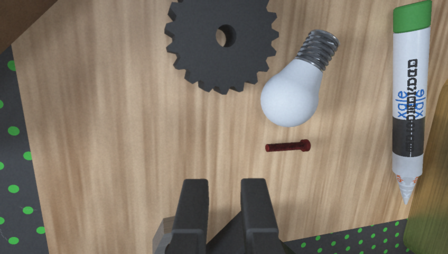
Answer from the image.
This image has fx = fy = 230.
In a straight line, how far is the bolt at 289,146 from the fingertips?
A) 92 mm
B) 62 mm
C) 138 mm
D) 205 mm
=> B
Please report the distance between the fingertips and the marker at 410,91.
A) 135 mm
B) 266 mm
=> A
Where does the bulb at 299,81 sit, left or right, with respect to the gripper?
A) left
B) right
=> B
What movement along the gripper's own three axes takes its tips to the gear at 204,47?
A) 9 mm left / 52 mm down / 32 mm forward
B) 9 mm left / 52 mm up / 32 mm forward
=> B
